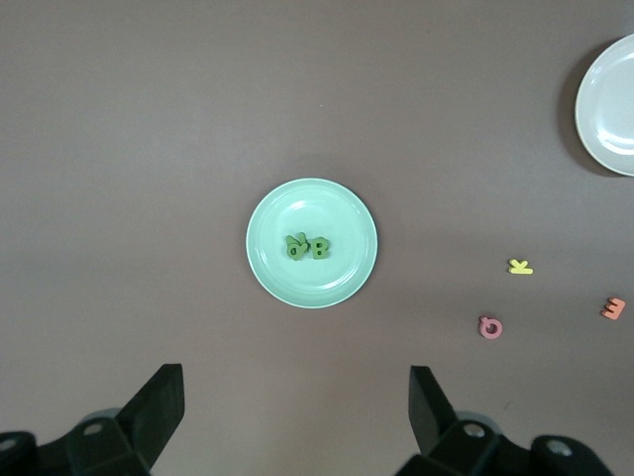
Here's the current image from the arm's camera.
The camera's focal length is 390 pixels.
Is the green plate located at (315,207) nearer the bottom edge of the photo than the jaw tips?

No.

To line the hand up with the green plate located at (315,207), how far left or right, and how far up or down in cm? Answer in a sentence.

The alignment correction needed for the green plate in the end effector's frame is 0.2 cm to the right and 7.7 cm up.

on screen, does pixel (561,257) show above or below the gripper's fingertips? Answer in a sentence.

In the image, pixel (561,257) is above the gripper's fingertips.

